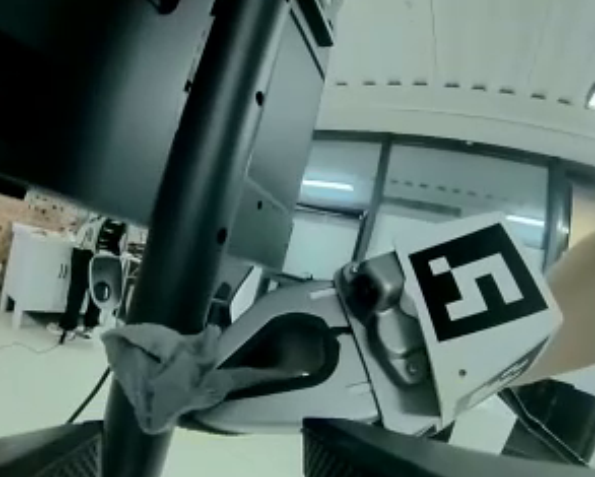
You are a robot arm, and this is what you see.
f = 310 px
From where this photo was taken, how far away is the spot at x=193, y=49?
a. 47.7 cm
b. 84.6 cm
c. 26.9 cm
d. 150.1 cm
c
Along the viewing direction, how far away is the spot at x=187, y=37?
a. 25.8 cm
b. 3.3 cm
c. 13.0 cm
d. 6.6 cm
a
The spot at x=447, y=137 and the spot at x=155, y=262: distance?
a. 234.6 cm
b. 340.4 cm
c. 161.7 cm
b
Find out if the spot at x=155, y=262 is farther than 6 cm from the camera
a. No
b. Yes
b
